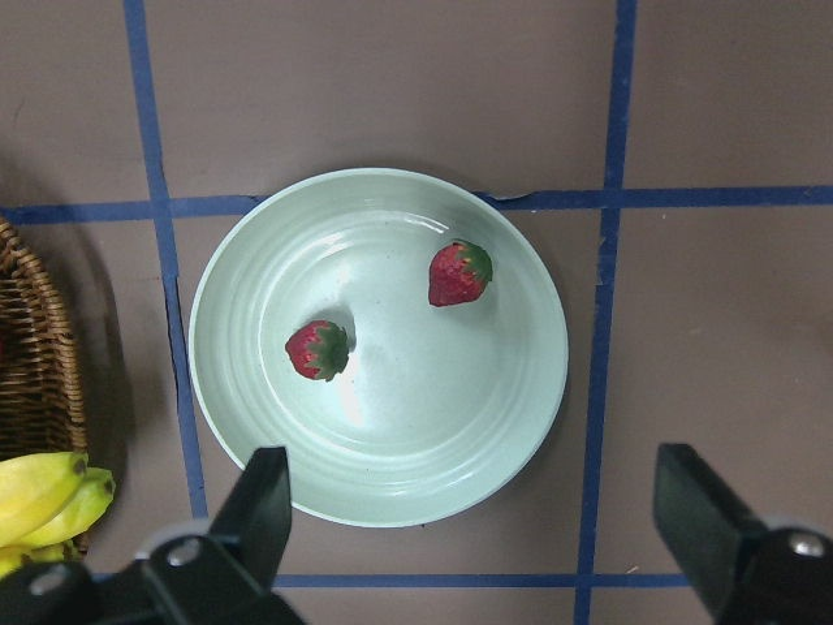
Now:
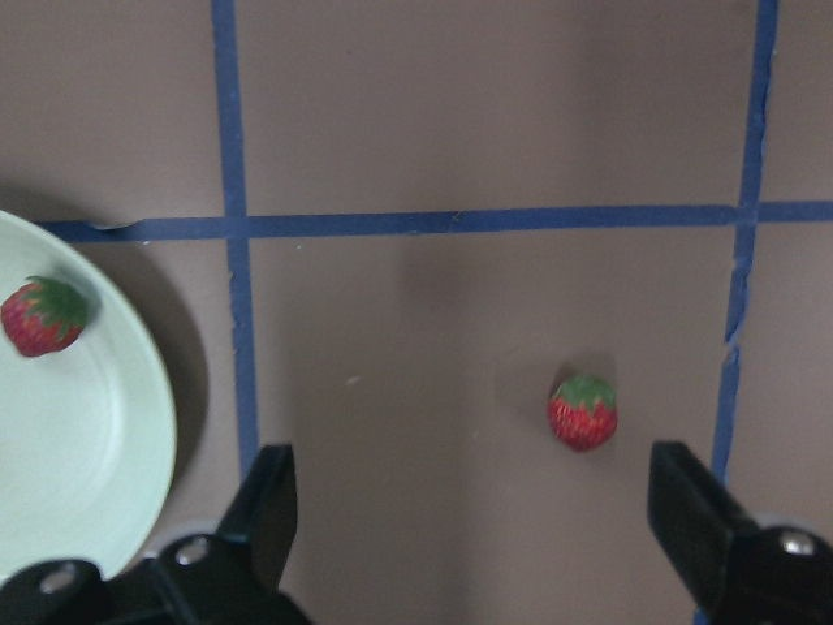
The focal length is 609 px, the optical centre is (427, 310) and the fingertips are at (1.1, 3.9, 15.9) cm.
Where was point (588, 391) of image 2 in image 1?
out of view
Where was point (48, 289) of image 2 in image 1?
[474, 250]
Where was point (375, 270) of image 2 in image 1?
[728, 237]
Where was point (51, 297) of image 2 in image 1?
[479, 256]
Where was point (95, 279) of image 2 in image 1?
[520, 242]
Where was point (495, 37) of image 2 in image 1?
out of view
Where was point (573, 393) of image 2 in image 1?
out of view
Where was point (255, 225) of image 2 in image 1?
[629, 197]
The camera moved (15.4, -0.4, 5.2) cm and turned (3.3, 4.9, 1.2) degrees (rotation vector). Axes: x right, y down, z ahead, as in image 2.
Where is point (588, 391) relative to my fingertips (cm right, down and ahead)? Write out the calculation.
Same point in image 1: out of view, so can't triangulate
Depth by eye ≈ 28.0 cm
Right of the camera = (x - centre x) · depth / focal length = (588 - 427) · 28.0 / 609 = 7.4 cm
Down from the camera = (y - centre y) · depth / focal length = (391 - 310) · 28.0 / 609 = 3.7 cm
Offset = (right, down, depth) - fingertips = (7.4, 3.7, 28.0) - (1.1, 3.9, 15.9) = (6.3, -0.2, 12.1) cm
Between the fingers? no
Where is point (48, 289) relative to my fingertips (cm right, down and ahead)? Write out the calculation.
Same point in image 1: (474, 250)
Lens distortion: small
Without the rotation = (474, 250) rotated by (-3.3, -4.9, -1.2) degrees = (421, 285)
Disparity in x = 421 - 48 = 373 px
Pixels from centre = 421 - 427 = -6 px
Depth = (focal length · move right - pixels from centre · move ahead) / disparity = (609 · 15.4 - (-6) · 5.2) / 373 = (9378.6 - (-31.2)) / 373 = 9409.8 / 373 = 25.2 cm
Right of the camera = (x - centre x) · depth / focal length = (48 - 427) · 25.2 / 609 = -15.7 cm
Down from the camera = (y - centre y) · depth / focal length = (289 - 310) · 25.2 / 609 = -0.9 cm
Offset = (right, down, depth) - fingertips = (-15.7, -0.9, 25.2) - (1.1, 3.9, 15.9) = (-16.8, -4.8, 9.3) cm
Between the fingers? no
